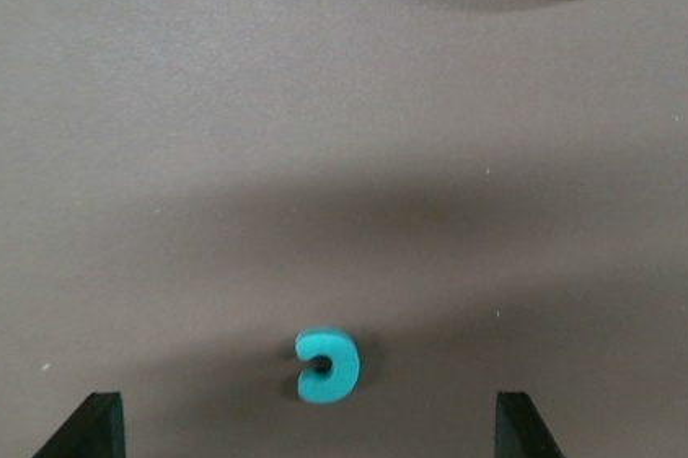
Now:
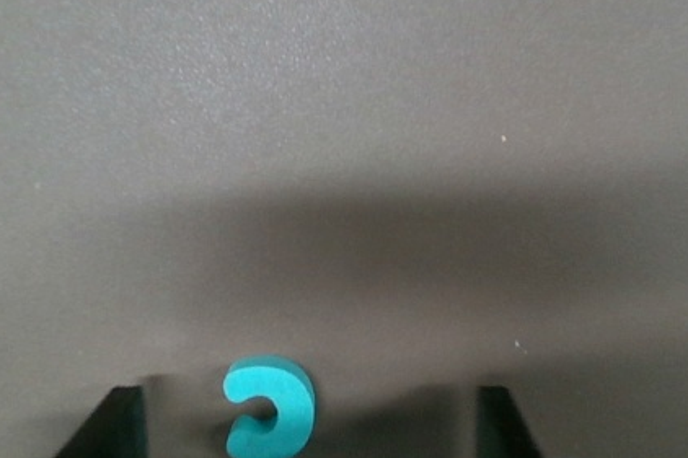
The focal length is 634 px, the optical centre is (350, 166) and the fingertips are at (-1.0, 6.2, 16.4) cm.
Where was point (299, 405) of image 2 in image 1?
[349, 359]
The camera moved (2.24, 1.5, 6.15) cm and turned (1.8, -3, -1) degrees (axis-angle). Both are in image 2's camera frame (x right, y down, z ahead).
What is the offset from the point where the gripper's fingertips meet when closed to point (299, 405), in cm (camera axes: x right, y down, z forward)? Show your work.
Match in image 1: (349, 359)
Lens distortion: small
Without the rotation = (349, 359) rotated by (-1.8, 3, 1) degrees = (379, 381)
Shift in x = 379 - 299 = 80 px
Pixels from centre = 379 - 350 = 29 px
Depth = (focal length * move right - pixels from centre * move ahead) / shift = (634 * 2.24 - 29 * 6.15) / 80 = (1420.16 - 178.35) / 80 = 1241.81 / 80 = 15.5 cm
Right of the camera = (x - centre x) * depth / focal length = (299 - 350) * 15.5 / 634 = -1.2 cm
Down from the camera = (y - centre y) * depth / focal length = (405 - 166) * 15.5 / 634 = 5.8 cm
Offset = (right, down, depth) - fingertips = (-1.2, 5.8, 15.5) - (-1.0, 6.2, 16.4) = (-0.2, -0.4, -0.9) cm
Would the fingertips close on that exact spot? yes
